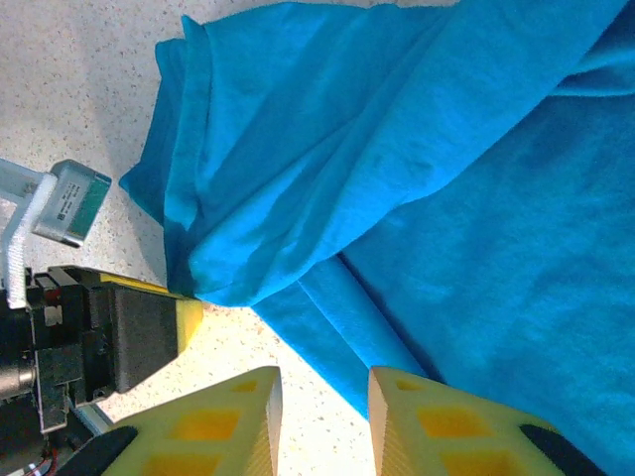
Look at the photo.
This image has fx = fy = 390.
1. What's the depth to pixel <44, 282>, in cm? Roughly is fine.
20 cm.
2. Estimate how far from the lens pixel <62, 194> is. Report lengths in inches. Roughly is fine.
8 in.
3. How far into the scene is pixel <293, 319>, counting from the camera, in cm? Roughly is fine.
23 cm.
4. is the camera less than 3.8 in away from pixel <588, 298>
No.
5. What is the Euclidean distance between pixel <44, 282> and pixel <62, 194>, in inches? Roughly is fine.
2 in.
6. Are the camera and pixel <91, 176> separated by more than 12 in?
No.
